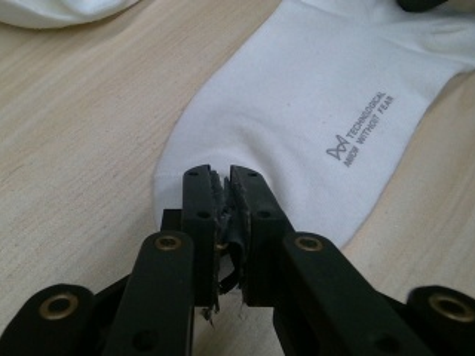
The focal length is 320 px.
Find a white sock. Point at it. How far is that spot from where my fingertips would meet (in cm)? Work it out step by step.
Where the fingertips would meet: at (220, 199), depth ≈ 11.4 cm
White sock: at (305, 113), depth ≈ 13.4 cm
Forward = object depth − fingertip depth = 13.4 − 11.4 = 2.0 cm
Right of the fingertips ≈ 3.7 cm
Down from the fingertips ≈ -3.4 cm
Distance = √(forward² + right² + down²) = √(2.0² + 3.7² + (-3.4)²) = 5.4 cm
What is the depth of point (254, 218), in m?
0.07
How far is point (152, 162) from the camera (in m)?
0.12
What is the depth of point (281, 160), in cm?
12.3
